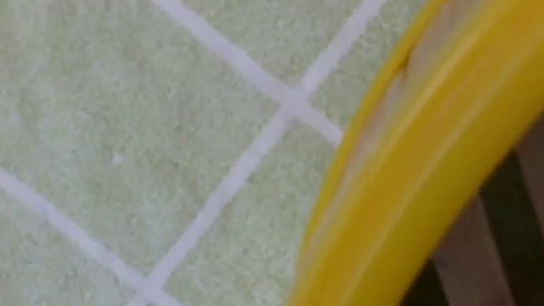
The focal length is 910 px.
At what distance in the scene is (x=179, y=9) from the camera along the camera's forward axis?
0.433 feet

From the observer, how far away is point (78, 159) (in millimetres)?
141

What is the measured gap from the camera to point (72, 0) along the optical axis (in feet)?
0.442

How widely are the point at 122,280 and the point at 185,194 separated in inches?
0.74

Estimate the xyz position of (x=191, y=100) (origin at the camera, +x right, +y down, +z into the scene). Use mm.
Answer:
(-12, -8, 135)

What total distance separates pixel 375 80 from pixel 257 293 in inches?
1.59

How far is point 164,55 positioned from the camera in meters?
0.134

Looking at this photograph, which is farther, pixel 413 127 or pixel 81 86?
pixel 81 86

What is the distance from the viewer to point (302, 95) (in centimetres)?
13.2

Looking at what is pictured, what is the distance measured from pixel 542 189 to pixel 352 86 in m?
0.033

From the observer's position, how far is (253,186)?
0.448 ft

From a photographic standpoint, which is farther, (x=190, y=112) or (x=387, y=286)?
(x=190, y=112)

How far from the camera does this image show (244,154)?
136mm

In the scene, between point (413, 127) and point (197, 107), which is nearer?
point (413, 127)

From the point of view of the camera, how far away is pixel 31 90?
140 mm

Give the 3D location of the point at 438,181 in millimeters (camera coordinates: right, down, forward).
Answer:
(13, 2, 68)

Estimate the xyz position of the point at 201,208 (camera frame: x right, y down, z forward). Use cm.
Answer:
(-1.1, 0.8, 13.9)

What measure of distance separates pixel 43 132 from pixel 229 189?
3.0 cm

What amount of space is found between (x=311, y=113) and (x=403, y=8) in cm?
2.0

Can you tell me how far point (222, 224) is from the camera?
0.139m

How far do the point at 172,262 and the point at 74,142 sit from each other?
24 millimetres
